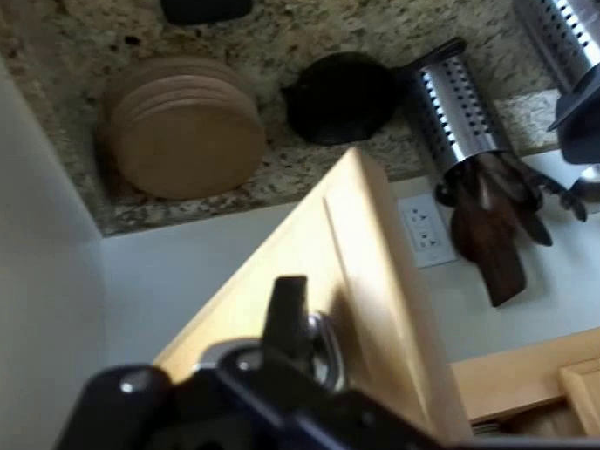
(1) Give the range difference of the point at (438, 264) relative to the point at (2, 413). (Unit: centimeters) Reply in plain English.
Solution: About 37 cm further away.
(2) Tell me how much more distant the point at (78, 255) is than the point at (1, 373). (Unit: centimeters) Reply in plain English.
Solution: I'd say 27 cm.
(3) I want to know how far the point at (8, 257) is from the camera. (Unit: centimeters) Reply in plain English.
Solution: The point at (8, 257) sits about 55 cm away.
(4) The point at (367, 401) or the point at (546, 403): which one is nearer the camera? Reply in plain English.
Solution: The point at (367, 401) is the nearer one.
